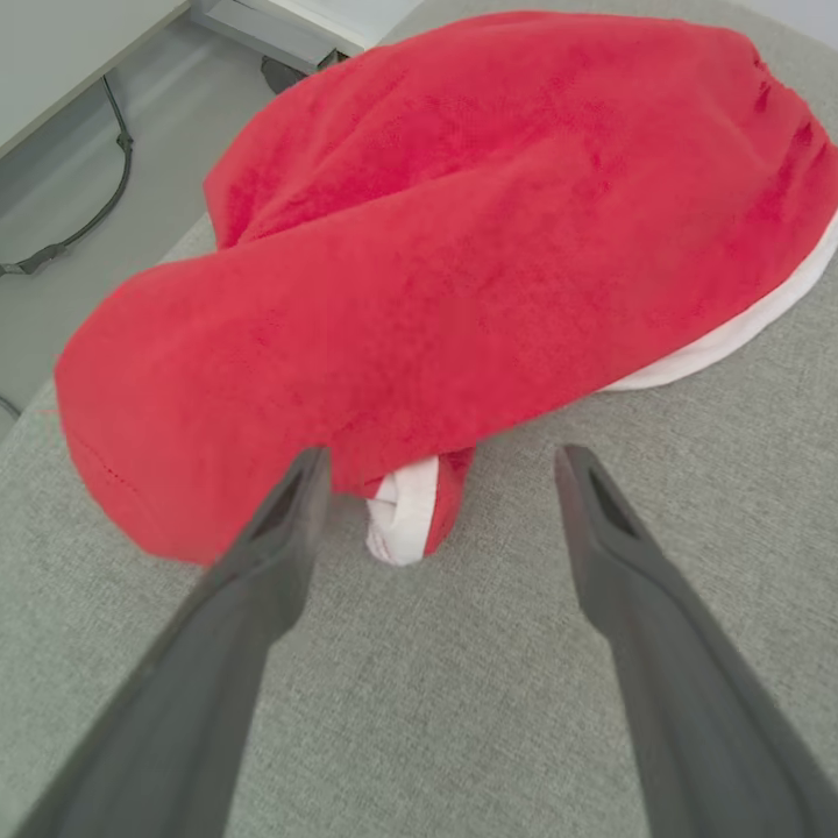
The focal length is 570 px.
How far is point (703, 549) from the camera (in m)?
0.172
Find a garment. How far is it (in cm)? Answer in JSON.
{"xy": [528, 205], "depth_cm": 16.1}
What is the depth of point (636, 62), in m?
0.177
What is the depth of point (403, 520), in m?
0.142
